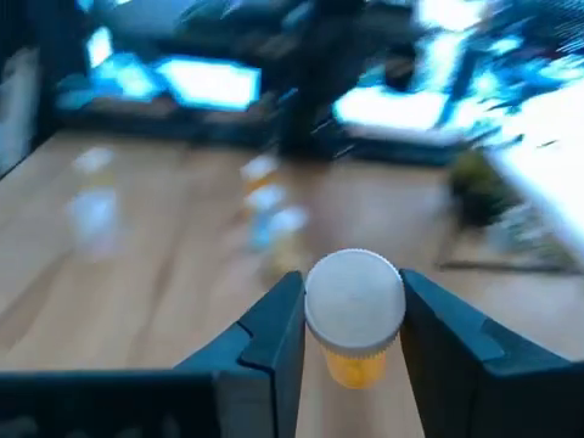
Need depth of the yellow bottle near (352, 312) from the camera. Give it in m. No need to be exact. Looks like 0.09 metres.
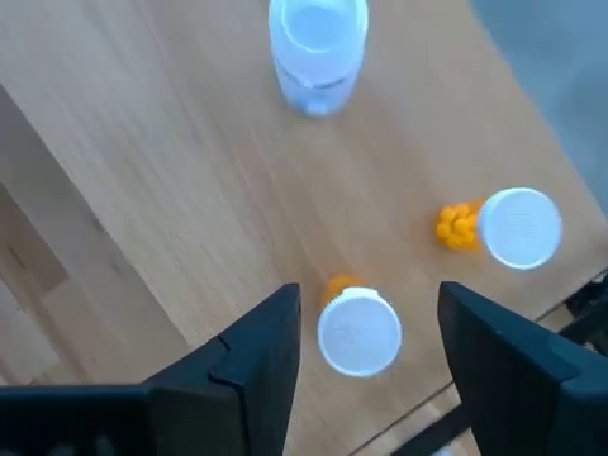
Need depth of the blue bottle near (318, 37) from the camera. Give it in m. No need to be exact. Looks like 0.13 metres.
